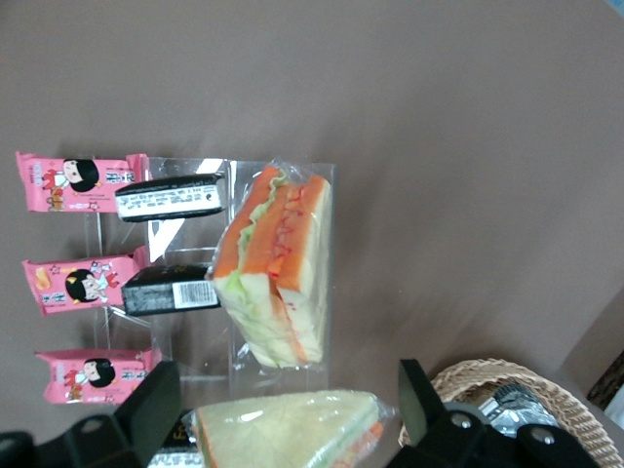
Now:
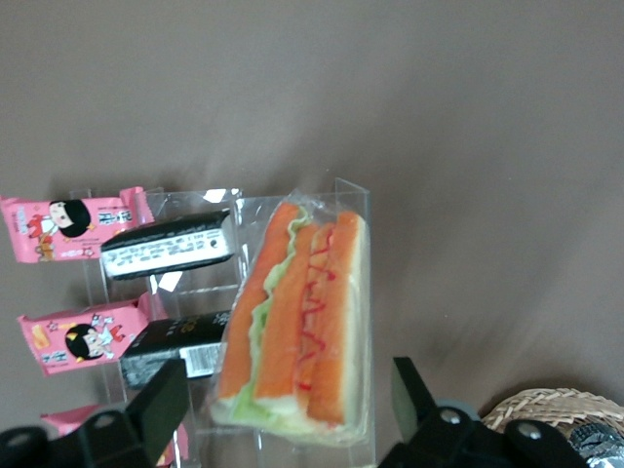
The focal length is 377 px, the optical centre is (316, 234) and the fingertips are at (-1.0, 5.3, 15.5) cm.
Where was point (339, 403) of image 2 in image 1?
[297, 278]
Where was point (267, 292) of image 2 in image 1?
[252, 220]
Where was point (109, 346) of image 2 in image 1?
[104, 291]
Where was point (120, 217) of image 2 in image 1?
[125, 178]
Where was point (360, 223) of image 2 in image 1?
[326, 184]
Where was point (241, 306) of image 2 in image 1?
[232, 228]
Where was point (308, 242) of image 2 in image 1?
[285, 194]
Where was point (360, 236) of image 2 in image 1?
[324, 192]
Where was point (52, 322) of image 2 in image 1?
[54, 266]
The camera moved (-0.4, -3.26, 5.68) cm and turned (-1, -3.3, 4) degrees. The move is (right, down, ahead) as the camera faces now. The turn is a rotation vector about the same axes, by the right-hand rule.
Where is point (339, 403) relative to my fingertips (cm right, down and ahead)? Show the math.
Same point in image 1: (297, 278)
Lens distortion: small
Corrected for the turn = (297, 278) rotated by (1, 3.3, -4) degrees = (322, 272)
Parallax in y = 272 - 403 = -131 px
Pixels from centre = 272 - 234 = 38 px
Depth = (focal length · move down - pixels from centre · move ahead) / parallax = (377 · (-3.26) - 38 · 5.68) / (-131) = (-1229.02 - 215.84) / (-131) = -1444.86 / (-131) = 11.0 cm
Right of the camera = (x - centre x) · depth / focal length = (339 - 316) · 11.0 / 377 = 0.7 cm
Down from the camera = (y - centre y) · depth / focal length = (403 - 234) · 11.0 / 377 = 4.9 cm
From the fingertips = (right, down, depth) - fingertips = (0.7, 4.9, 11.0) - (-1.0, 5.3, 15.5) = (1.7, -0.4, -4.5) cm
Between the fingers? maybe
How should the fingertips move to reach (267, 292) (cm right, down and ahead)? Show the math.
Same point in image 1: (252, 220)
Lens distortion: small
Corrected for the turn = (252, 220) rotated by (1, 3.3, -4) degrees = (273, 217)
Parallax in y = 217 - 292 = -75 px
Pixels from centre = 217 - 234 = -17 px
Depth = (focal length · move down - pixels from centre · move ahead) / parallax = (377 · (-3.26) - (-17) · 5.68) / (-75) = (-1229.02 - (-96.56)) / (-75) = -1132.46 / (-75) = 15.1 cm
Right of the camera = (x - centre x) · depth / focal length = (267 - 316) · 15.1 / 377 = -2.0 cm
Down from the camera = (y - centre y) · depth / focal length = (292 - 234) · 15.1 / 377 = 2.3 cm
From the fingertips = (right, down, depth) - fingertips = (-2.0, 2.3, 15.1) - (-1.0, 5.3, 15.5) = (-1.0, -3.0, -0.4) cm
Between the fingers? no
